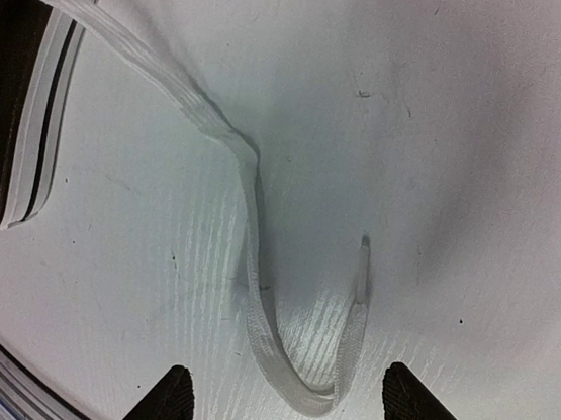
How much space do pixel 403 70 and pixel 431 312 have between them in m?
0.078

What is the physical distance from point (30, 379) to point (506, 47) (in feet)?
1.074

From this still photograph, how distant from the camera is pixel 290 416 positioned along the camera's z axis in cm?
13.0

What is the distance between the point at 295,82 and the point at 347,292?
7.0cm

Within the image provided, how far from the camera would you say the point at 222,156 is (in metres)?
0.116

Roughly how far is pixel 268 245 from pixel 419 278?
0.169 feet

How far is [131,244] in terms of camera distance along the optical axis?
0.135m

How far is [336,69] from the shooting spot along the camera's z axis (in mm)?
100

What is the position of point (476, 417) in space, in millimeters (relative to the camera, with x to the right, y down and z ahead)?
(78, 84, 107)

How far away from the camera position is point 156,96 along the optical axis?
0.119m

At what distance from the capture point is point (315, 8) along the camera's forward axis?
0.320 feet

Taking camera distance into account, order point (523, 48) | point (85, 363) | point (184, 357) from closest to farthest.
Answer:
point (523, 48)
point (184, 357)
point (85, 363)

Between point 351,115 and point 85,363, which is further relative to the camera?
point 85,363

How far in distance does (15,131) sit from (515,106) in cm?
18.4

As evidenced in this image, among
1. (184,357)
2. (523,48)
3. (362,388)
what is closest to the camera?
(523,48)

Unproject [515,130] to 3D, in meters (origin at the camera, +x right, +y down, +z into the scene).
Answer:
(0.071, -0.024, 0.087)

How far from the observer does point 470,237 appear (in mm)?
97

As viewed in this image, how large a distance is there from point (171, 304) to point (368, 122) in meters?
0.103

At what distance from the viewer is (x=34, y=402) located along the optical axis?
186 millimetres

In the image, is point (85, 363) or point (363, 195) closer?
point (363, 195)

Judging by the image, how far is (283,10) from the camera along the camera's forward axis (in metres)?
0.100

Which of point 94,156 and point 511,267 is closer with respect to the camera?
point 511,267

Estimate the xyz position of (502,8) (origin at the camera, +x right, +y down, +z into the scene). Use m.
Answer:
(0.069, -0.063, 0.080)
